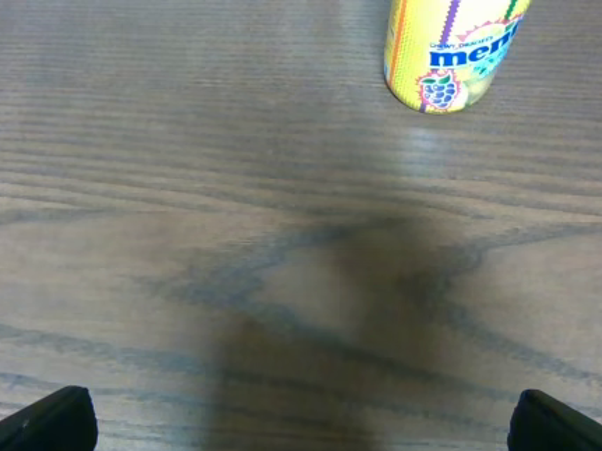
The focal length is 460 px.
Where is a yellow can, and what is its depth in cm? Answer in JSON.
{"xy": [451, 35], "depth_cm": 18.6}
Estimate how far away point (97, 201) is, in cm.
22.6
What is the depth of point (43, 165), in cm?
23.6
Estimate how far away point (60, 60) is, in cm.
26.0
